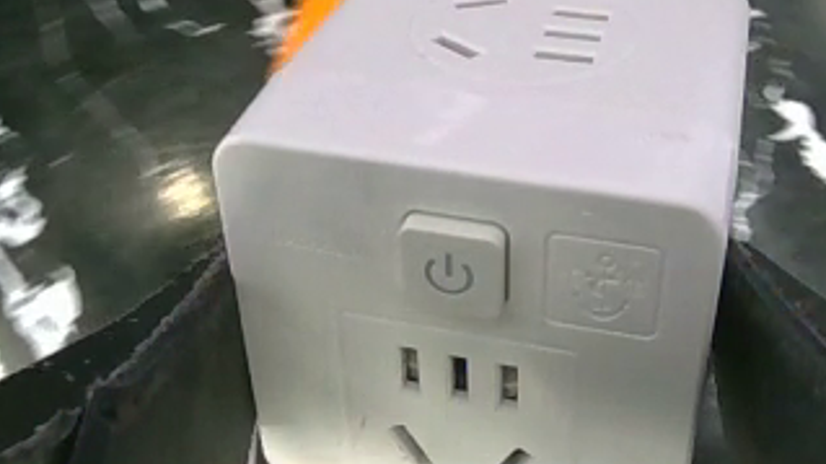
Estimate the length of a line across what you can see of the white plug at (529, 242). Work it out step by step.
Physical size ≈ 5.6 cm
Endpoints: (218, 192), (719, 273)
Apparent size = √((719 - 218)² + (273 - 192)²) = 508 px
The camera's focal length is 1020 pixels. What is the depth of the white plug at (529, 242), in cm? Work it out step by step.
Depth = focal length × physical size / apparent size = 1020 × 5.6 / 508 = 11.2 cm
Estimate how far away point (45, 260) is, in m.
0.331
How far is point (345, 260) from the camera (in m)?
0.116
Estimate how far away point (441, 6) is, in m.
0.139
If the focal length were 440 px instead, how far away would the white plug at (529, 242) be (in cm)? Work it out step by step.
Depth = focal length × physical size / apparent size = 440 × 5.6 / 508 = 4.9 cm
